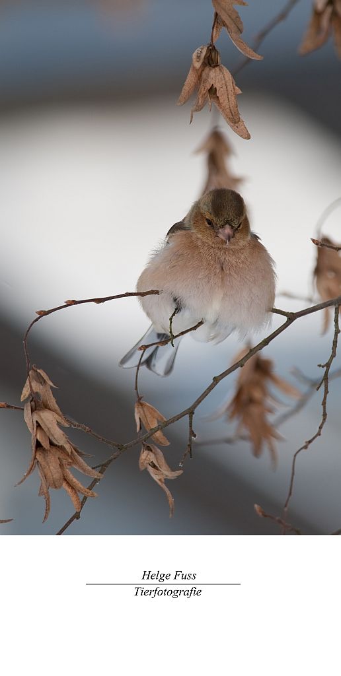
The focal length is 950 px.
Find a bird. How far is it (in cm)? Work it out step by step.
Position in the image: (205, 280)
Edges: (152, 370), (246, 206)
Size in pixels = sqrt((246 - 152)**2 + (370 - 206)**2) = 189 px
True size ~ 11.0 cm
Depth = focal length * true size / size in pixels = 950 * 11.0 / 189 = 55.3 cm
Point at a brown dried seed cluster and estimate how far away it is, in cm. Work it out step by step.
Position in the image: (51, 443)
Edges: (31, 369), (77, 511)
Size in pixels = sqrt((77 - 31)**2 + (511 - 369)**2) = 149 px
True size ~ 6.9 cm
Depth = focal length * true size / size in pixels = 950 * 6.9 / 149 = 44.0 cm
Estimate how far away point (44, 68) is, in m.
0.77
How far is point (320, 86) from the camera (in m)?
0.75
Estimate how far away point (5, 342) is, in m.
0.72
